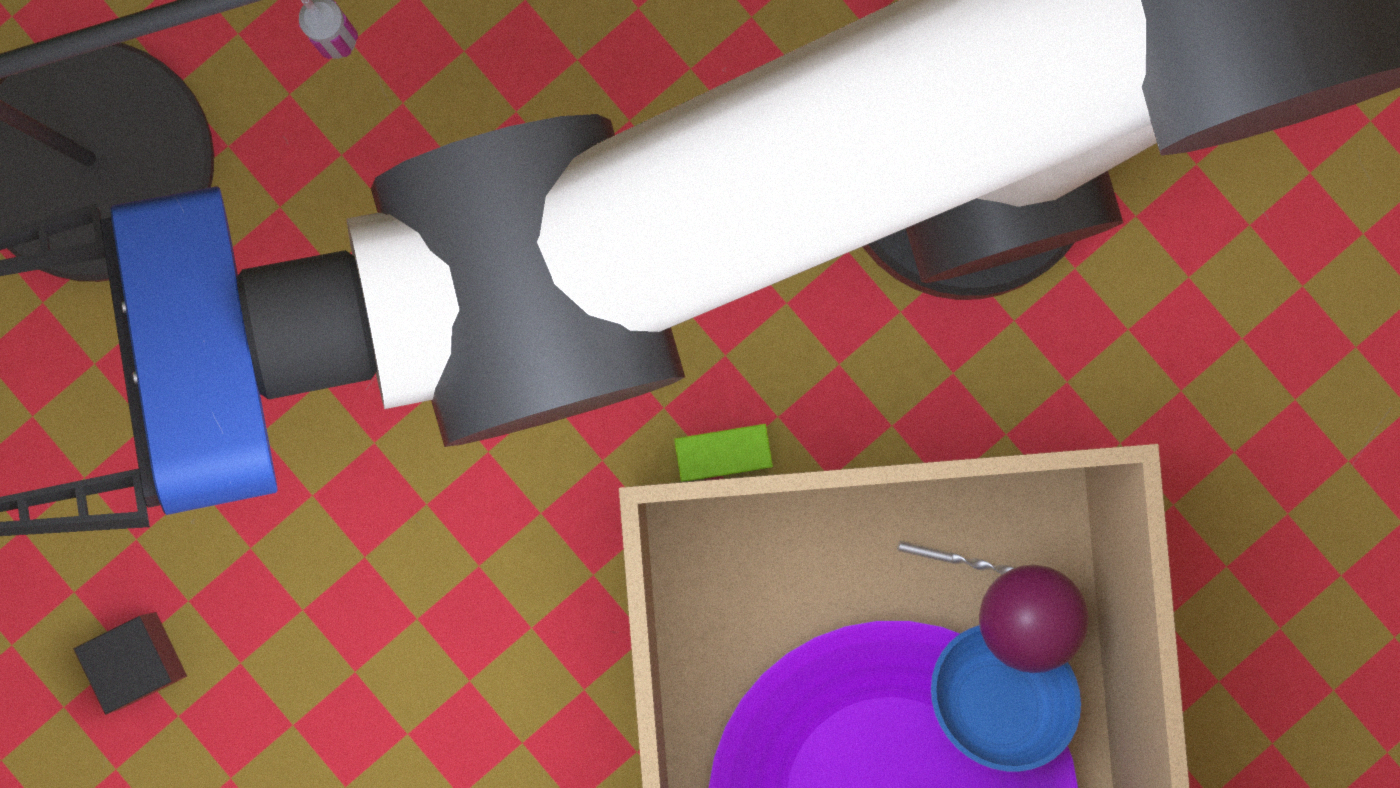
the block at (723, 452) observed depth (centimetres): 126
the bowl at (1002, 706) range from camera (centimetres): 123
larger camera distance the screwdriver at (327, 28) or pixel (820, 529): pixel (820, 529)
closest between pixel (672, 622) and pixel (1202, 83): pixel (1202, 83)
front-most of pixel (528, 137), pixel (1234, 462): pixel (528, 137)
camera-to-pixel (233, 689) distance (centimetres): 127
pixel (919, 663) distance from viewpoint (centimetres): 125
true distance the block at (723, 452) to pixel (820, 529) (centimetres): 7
